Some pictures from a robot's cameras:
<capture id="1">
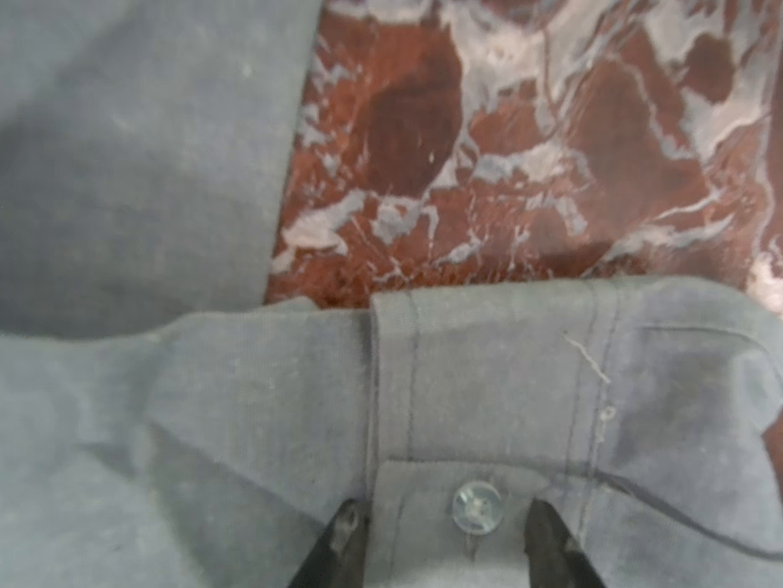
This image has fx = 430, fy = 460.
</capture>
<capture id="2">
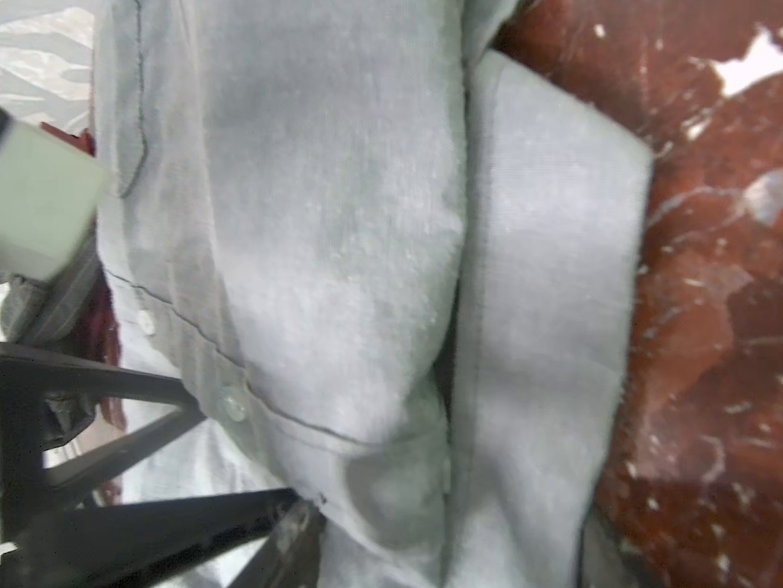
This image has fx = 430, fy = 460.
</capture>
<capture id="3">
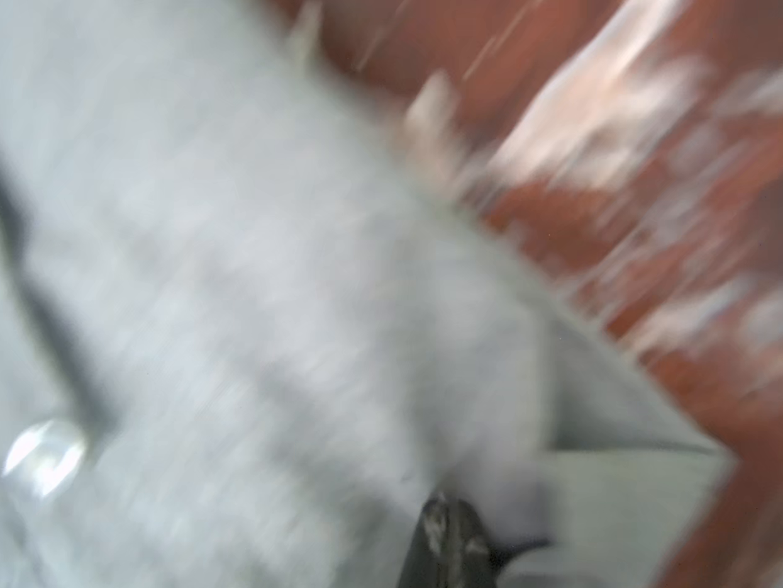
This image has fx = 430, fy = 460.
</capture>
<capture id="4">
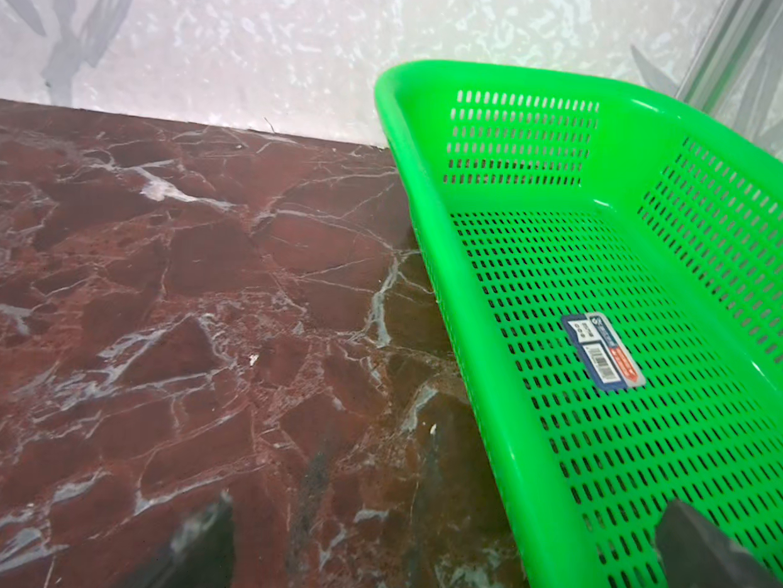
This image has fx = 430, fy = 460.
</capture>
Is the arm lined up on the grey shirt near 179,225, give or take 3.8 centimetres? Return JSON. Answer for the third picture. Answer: {"answer": false}
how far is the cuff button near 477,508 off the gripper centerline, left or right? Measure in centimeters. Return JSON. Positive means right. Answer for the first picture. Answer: {"right_cm": 0.9}
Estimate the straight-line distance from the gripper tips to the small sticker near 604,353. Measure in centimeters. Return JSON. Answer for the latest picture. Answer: {"answer_cm": 20.2}
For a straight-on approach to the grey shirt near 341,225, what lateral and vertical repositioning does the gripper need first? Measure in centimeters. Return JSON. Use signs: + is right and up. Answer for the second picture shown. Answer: {"right_cm": -2.1, "up_cm": 5.5}
